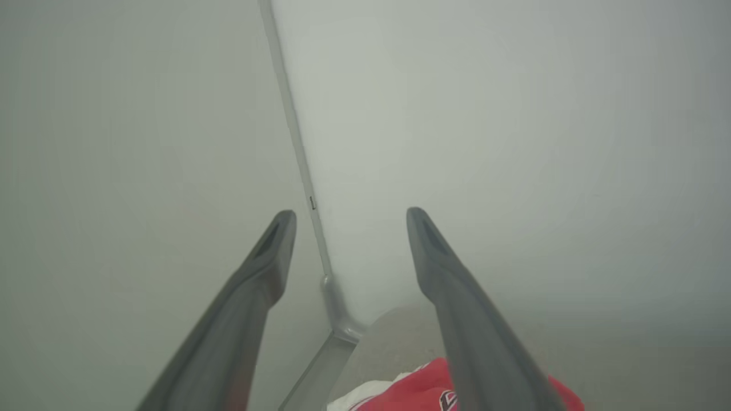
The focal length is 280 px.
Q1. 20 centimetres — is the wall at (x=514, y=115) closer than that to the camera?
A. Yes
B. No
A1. B.

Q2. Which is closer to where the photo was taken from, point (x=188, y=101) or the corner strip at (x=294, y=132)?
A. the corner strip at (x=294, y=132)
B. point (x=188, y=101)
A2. B.

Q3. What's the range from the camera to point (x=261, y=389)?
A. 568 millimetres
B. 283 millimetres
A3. A.

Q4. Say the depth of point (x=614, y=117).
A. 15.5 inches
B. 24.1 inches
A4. A.

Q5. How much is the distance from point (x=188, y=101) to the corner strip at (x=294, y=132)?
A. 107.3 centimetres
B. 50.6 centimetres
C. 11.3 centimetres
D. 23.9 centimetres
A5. D.

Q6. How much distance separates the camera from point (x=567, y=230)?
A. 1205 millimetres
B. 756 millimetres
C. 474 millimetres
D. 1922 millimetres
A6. C.

